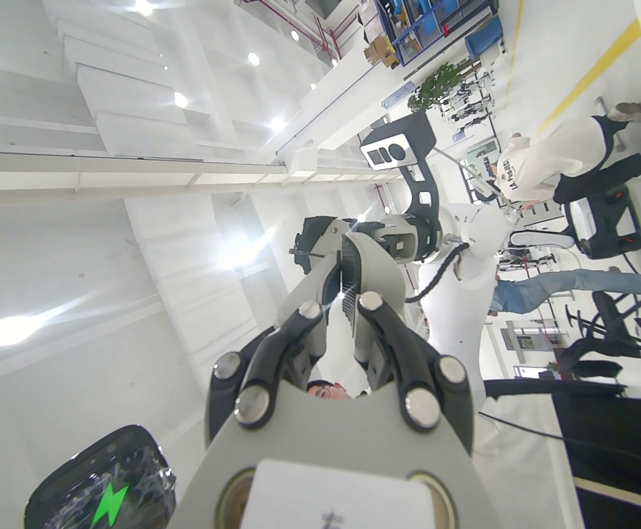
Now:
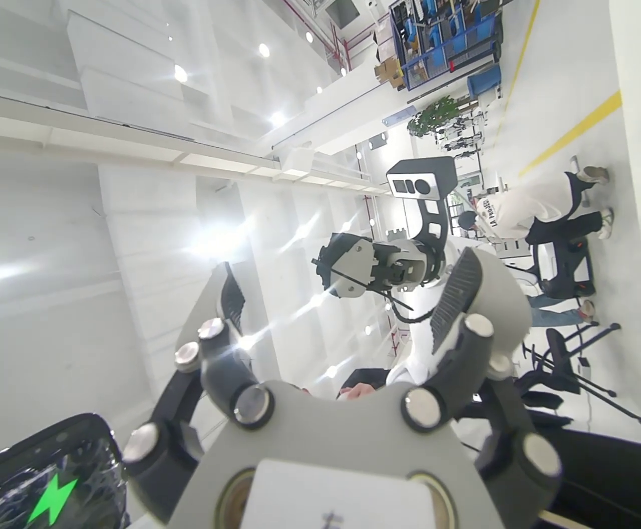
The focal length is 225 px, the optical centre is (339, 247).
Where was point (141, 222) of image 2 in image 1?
[170, 245]
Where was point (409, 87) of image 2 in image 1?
[403, 62]
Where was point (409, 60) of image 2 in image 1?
[399, 34]
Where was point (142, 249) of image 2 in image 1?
[176, 270]
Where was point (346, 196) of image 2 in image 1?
[357, 188]
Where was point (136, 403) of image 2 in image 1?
[193, 410]
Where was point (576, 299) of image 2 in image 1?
[623, 256]
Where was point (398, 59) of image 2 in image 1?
[387, 36]
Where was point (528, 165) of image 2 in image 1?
[548, 118]
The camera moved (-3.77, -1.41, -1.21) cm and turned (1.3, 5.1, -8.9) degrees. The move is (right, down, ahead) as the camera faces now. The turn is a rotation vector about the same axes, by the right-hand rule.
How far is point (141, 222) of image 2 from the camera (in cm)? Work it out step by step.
In image 1: (170, 245)
Lens distortion: small
With the camera's turn undone = (170, 245) rotated by (-1.3, -5.1, 8.9) degrees = (139, 220)
Shift in x = 139 - 141 = -2 px, too small to triangulate
Estimated depth ≈ 386.5 cm
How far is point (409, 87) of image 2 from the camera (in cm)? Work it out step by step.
In image 1: (403, 62)
Lens distortion: small
With the camera's turn undone = (403, 62) rotated by (-1.3, -5.1, 8.9) degrees = (407, 85)
Shift in x = 407 - 409 = -2 px, too small to triangulate
Estimated depth ≈ 430.2 cm
